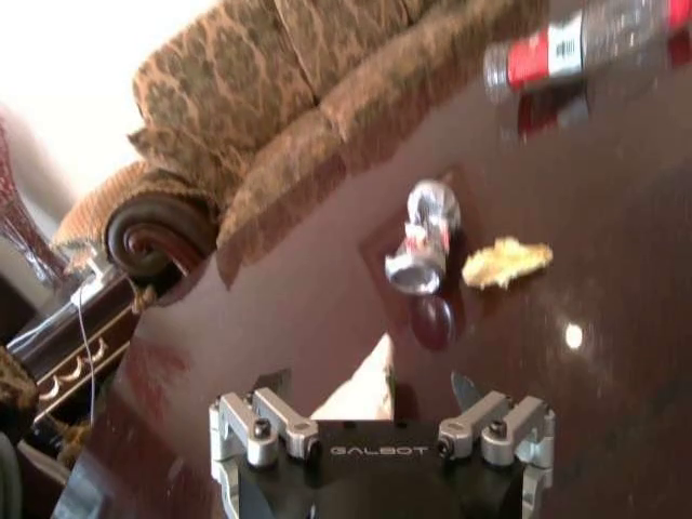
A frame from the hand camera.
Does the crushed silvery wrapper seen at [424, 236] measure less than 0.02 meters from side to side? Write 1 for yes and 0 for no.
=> 0
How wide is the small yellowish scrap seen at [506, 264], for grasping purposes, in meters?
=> 0.038 meters
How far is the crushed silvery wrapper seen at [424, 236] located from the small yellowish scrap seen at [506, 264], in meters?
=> 0.077 meters
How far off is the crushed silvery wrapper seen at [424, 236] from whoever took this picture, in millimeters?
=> 343 millimeters
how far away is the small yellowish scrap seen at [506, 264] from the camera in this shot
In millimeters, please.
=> 304 millimeters
